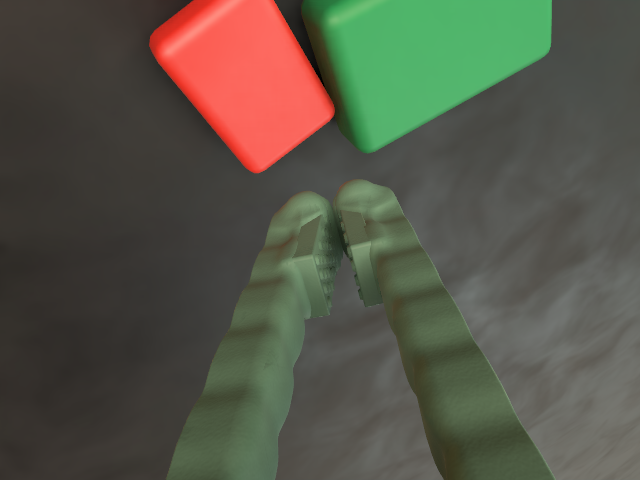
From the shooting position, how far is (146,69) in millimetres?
183

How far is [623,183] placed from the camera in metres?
0.348

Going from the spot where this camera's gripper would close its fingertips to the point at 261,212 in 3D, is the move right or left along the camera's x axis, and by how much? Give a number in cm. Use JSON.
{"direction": "left", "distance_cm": 3.0}

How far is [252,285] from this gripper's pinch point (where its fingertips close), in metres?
0.048

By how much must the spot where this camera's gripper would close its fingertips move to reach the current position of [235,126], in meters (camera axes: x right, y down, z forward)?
(-0.034, -0.034, 0.015)

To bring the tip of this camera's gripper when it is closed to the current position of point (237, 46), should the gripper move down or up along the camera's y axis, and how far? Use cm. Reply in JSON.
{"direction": "up", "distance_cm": 5.5}

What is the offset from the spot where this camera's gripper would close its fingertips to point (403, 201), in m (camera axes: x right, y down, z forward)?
(0.035, -0.014, 0.099)

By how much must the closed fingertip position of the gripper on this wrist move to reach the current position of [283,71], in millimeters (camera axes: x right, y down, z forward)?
(-18, -51, 10)

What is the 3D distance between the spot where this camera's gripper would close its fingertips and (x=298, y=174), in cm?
6.7

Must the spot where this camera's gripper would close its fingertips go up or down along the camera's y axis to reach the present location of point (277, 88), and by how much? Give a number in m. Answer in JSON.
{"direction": "up", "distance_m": 0.046}

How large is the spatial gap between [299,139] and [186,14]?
57mm

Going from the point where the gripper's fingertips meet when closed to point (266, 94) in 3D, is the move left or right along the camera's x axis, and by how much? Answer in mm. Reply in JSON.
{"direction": "left", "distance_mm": 23}

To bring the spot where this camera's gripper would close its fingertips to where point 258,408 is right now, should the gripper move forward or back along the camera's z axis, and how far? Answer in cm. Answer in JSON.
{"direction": "back", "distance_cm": 7.9}

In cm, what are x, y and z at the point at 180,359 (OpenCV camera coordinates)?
(-6.8, 5.8, 27.1)

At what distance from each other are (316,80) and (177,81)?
4.8 cm

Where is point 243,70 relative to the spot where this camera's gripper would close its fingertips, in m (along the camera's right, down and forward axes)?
(-0.030, -0.050, 0.004)

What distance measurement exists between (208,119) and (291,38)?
0.123 feet

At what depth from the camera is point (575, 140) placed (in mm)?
302

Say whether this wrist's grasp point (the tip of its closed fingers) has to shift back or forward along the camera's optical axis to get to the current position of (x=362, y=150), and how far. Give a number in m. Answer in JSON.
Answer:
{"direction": "forward", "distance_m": 0.039}

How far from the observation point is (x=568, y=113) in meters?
0.286
